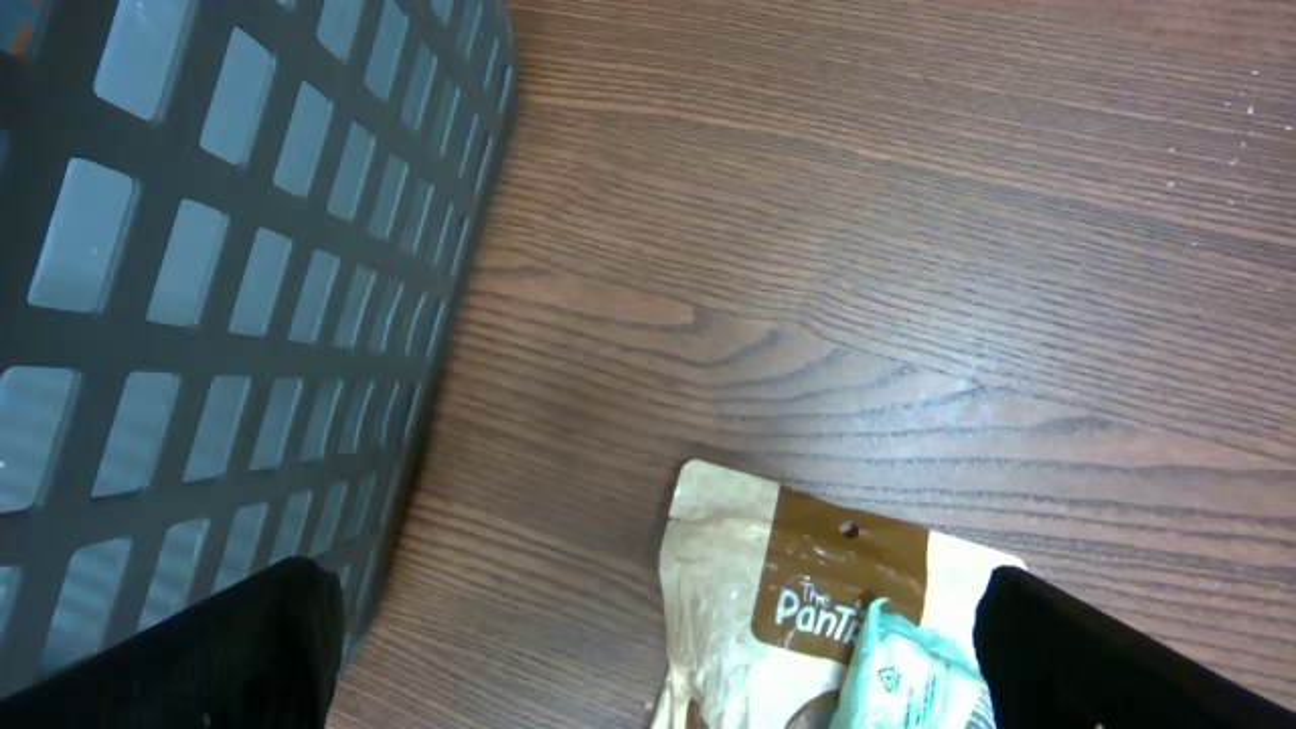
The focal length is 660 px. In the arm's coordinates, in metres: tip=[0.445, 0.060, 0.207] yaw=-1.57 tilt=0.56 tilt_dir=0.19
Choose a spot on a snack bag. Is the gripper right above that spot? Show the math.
Snack bag: at (780, 559)
Going straight down, the gripper lands at: (699, 483)
Gap right in the image ≈ 0.035 m
Gap up in the image ≈ -0.030 m
Image right, in the arm's axes = (cos(yaw), sin(yaw)) = (cos(-1.57), sin(-1.57)) = (0.001, -1.000)
Image up, in the arm's axes = (-sin(yaw), cos(yaw)) = (1.000, 0.001)
Move = gap right × image right + gap up × image up = 0.035 × (0.001, -1.000) + (-0.030) × (1.000, 0.001) = (-0.030, -0.035) m
New position = tip + move = (0.445, 0.060) + (-0.030, -0.035) = (0.415, 0.025) m
Length of the move = √((-0.030)² + (-0.035)²) = 0.046 m
Lined up (within 0.02 m)? 0.046 ≥ 0.02, so no
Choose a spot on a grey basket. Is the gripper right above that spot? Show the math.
Grey basket: at (254, 142)
Going straight down, the gripper lands at: (699, 483)
Gap right in the image ≈ -0.090 m
Gap up in the image ≈ 0.086 m
Image right, in the arm's axes = (cos(yaw), sin(yaw)) = (cos(-1.57), sin(-1.57)) = (0.001, -1.000)
Image up, in the arm's axes = (-sin(yaw), cos(yaw)) = (1.000, 0.001)
Move = gap right × image right + gap up × image up = -0.090 × (0.001, -1.000) + 0.086 × (1.000, 0.001) = (0.086, 0.090) m
New position = tip + move = (0.445, 0.060) + (0.086, 0.090) = (0.531, 0.150) m
Length of the move = √(0.086² + 0.090²) = 0.124 m
Lined up (within 0.02 m)? 0.124 ≥ 0.02, so no
